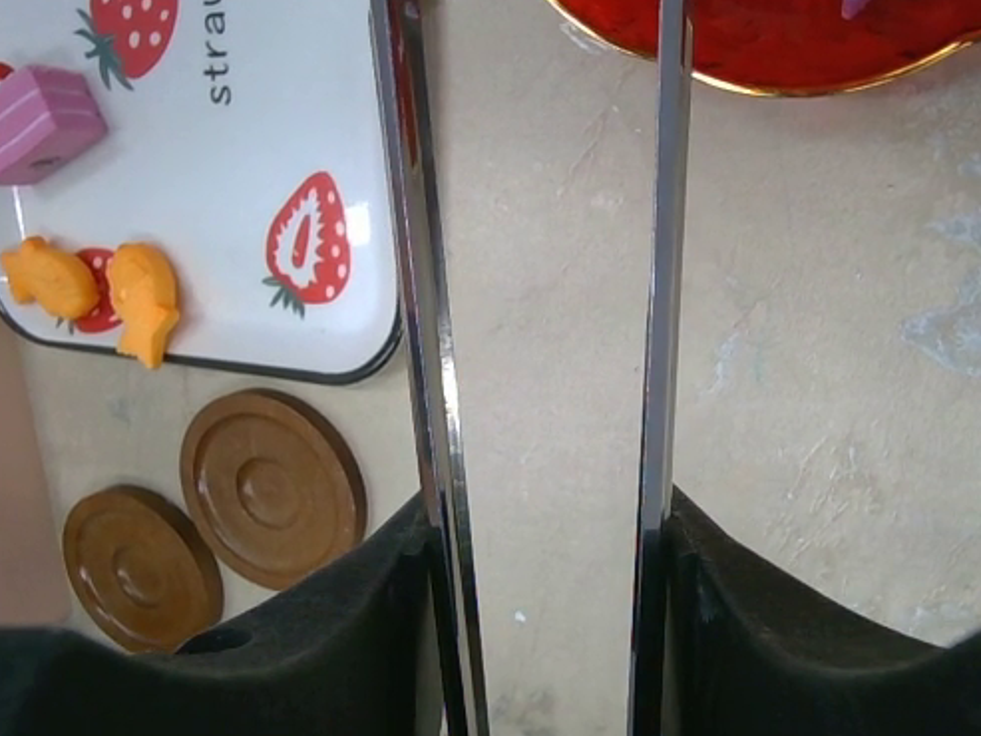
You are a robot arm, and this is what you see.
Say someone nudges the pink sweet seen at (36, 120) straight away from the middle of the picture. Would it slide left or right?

left

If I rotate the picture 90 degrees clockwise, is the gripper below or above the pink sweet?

below

